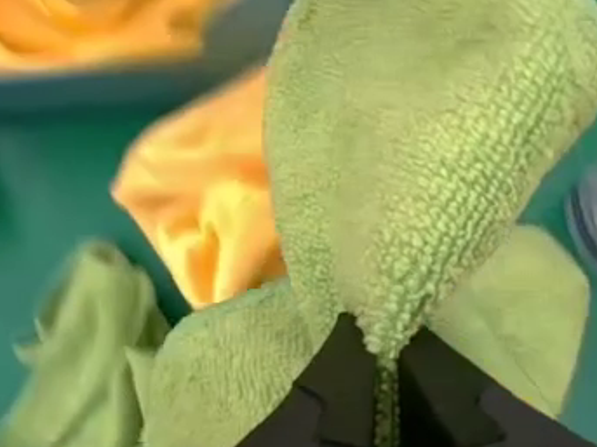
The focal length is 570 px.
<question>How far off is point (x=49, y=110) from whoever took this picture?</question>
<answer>37.8 centimetres.</answer>
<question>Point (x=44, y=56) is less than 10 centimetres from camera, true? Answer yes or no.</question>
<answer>No.</answer>
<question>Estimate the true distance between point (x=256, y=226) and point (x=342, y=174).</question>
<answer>16.2 centimetres.</answer>
